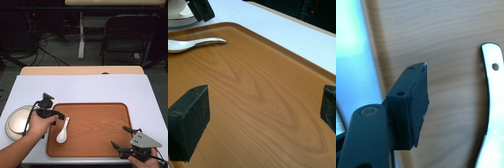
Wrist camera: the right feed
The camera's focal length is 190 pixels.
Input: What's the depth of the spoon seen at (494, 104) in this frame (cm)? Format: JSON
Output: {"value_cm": 13.3}
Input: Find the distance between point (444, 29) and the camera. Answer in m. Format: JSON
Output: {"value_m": 0.136}
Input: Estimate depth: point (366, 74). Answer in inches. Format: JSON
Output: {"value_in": 5.3}
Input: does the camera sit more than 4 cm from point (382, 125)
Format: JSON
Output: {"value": true}
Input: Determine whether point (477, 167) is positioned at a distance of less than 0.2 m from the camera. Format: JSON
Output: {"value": true}
